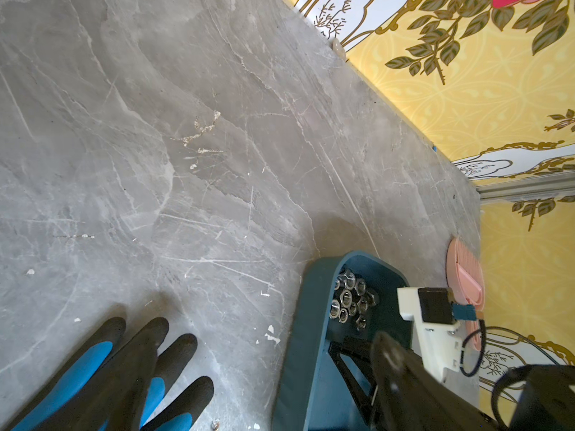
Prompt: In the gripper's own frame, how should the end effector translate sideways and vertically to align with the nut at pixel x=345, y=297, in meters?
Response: 0.125 to the right; 0.176 down

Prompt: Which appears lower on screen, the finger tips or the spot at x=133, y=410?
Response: the spot at x=133, y=410

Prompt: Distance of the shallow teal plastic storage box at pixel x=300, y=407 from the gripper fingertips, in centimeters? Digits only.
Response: 19.9

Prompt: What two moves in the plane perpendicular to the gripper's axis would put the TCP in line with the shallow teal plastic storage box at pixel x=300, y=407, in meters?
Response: 0.040 to the right; 0.183 down

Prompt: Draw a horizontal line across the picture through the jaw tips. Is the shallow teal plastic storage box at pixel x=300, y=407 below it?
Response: yes

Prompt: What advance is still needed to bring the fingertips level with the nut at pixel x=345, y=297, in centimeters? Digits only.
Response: 19.5

